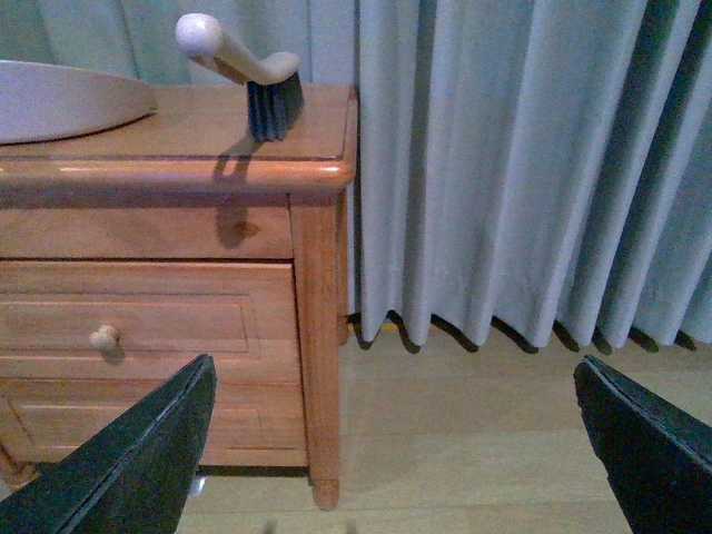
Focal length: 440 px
Say the depth of the spot at (217, 183). Report lengths in meters. A rough figure will do. Tell me briefly.
Answer:
I'd estimate 0.36 m.
Please report the distance between the lens and the spot at (110, 383). Report lengths in meters. A rough figure will do. Tell me briefly.
Answer:
Maybe 0.49 m.
Which one is more distant from the lens: the spot at (596, 389) or the spot at (465, 315)? Tell me briefly.
Answer:
It's the spot at (465, 315).
Can you tell if the spot at (227, 302) is closer to the camera than the spot at (638, 295)?
Answer:
Yes
